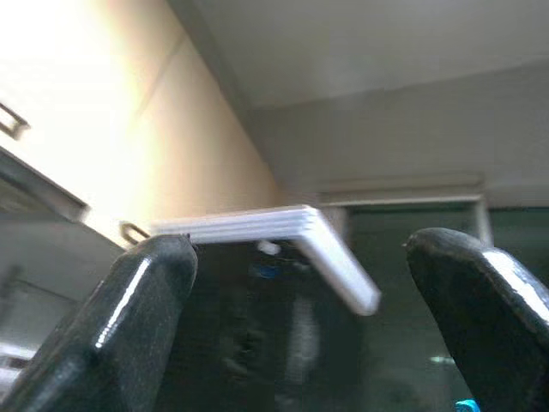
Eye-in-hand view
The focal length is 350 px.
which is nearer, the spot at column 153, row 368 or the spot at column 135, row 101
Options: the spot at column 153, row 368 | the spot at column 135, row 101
the spot at column 153, row 368
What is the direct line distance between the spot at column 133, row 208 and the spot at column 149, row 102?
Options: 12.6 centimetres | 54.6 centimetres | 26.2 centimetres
26.2 centimetres
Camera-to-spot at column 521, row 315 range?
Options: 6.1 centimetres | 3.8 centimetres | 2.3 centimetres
6.1 centimetres
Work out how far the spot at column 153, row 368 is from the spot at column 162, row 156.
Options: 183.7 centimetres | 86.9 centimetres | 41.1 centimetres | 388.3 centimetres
86.9 centimetres
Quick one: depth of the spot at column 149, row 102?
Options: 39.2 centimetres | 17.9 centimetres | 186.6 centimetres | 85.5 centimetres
85.5 centimetres
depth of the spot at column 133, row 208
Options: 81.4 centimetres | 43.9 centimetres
81.4 centimetres
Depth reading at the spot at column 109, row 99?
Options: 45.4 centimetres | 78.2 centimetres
78.2 centimetres
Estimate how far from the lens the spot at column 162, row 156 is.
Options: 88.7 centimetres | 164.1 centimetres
88.7 centimetres
